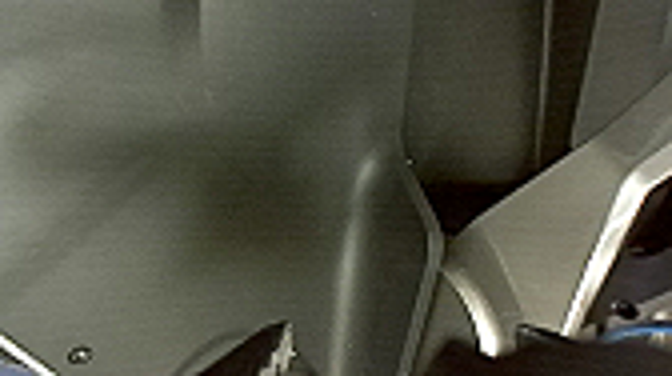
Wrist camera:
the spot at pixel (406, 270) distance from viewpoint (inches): 8.3
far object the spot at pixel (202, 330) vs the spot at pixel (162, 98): spot at pixel (202, 330)
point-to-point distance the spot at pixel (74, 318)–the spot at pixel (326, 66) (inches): 6.8
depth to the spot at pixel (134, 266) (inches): 6.7
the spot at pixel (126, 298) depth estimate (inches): 6.8
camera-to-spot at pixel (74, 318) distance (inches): 6.4
